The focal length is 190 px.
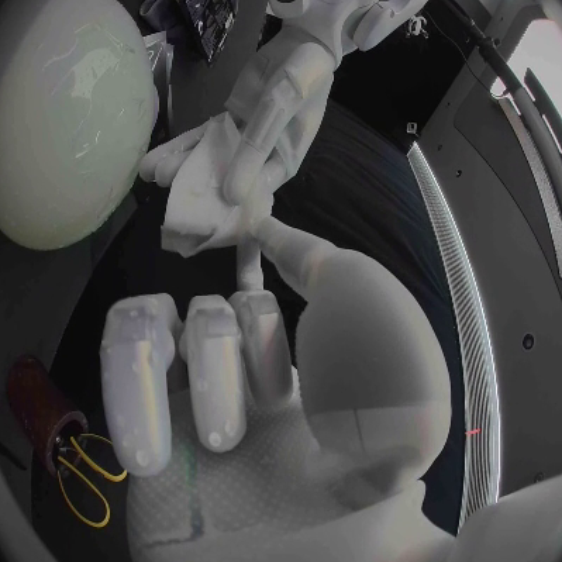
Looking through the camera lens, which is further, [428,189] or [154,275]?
[428,189]

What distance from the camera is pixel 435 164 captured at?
1526 millimetres

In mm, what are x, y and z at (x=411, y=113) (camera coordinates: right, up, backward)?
(1683, 1757, -1717)

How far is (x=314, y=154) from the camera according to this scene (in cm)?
108.2

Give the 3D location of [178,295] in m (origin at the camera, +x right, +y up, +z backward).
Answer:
(-0.305, -0.034, -0.515)

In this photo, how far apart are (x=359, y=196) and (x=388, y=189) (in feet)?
1.524

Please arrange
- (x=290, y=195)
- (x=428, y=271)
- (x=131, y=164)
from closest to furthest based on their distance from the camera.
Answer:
(x=131, y=164)
(x=290, y=195)
(x=428, y=271)

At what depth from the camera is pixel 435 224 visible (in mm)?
1425

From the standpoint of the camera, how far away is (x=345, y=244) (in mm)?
867

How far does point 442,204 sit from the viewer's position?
137.2 centimetres

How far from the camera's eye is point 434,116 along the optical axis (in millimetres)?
1585

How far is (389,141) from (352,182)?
149.7 cm

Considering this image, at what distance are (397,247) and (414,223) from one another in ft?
1.595

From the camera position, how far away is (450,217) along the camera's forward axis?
4.176ft

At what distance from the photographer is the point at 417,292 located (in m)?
0.989

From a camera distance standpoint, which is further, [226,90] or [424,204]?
[424,204]

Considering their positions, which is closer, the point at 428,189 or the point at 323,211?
the point at 323,211

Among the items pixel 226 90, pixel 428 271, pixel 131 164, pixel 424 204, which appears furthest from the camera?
pixel 424 204

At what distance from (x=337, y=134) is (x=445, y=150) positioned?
1.350 m

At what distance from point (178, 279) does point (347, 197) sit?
0.942m

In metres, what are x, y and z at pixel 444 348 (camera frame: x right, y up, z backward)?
(1.043, -0.354, -0.907)

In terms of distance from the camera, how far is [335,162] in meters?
1.139

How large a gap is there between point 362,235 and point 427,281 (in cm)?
63.0
